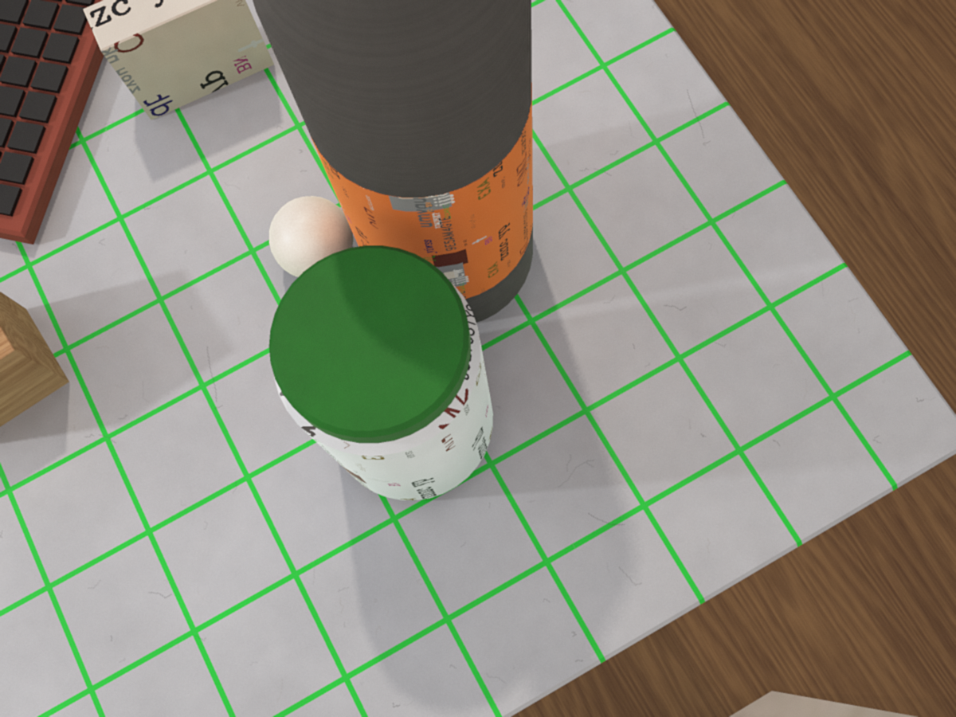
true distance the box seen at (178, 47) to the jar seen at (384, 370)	0.259 m
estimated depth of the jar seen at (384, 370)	0.362 m
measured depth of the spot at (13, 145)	0.542 m
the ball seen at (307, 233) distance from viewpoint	0.490 m
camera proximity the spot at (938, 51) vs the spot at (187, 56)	the spot at (187, 56)
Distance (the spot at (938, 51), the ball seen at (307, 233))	1.417 m
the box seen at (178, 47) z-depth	0.518 m
